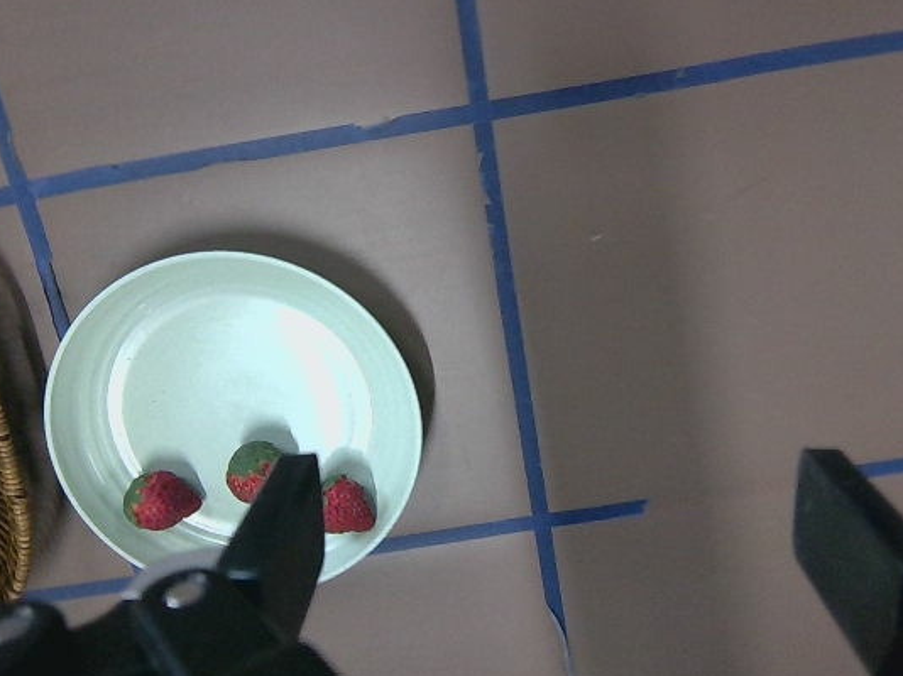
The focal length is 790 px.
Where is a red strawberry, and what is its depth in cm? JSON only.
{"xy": [158, 499], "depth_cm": 42.0}
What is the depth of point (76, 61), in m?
0.384
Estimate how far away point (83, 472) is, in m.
0.421
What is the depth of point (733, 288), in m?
0.420
